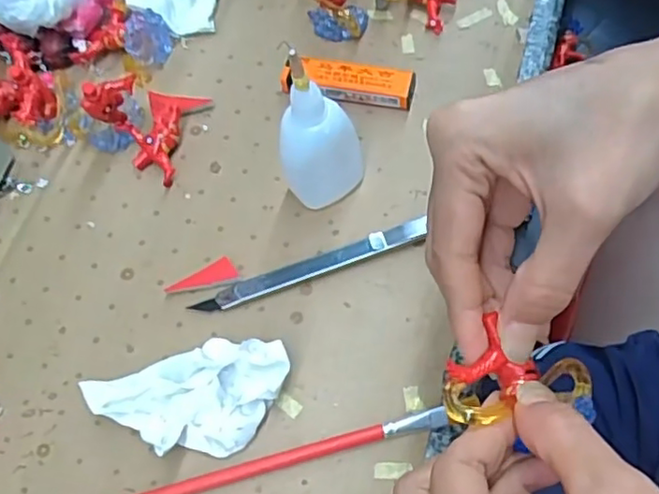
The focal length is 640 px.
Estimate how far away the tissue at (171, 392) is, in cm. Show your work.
Edges: (90, 412), (285, 348)
True size ≈ 10.0 cm
Apparent size = √((285 − 90)² + (412 − 348)²) = 205 px
Distance from the camera = focal length × true size ÷ apparent size = 640 × 10.0 ÷ 205 = 31.2 cm
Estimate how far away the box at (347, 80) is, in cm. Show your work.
Edges: (281, 74), (414, 91)
True size ≈ 8.3 cm
Apparent size = √((414 − 281)² + (91 − 74)²) = 134 px
Distance from the camera = focal length × true size ÷ apparent size = 640 × 8.3 ÷ 134 = 39.6 cm
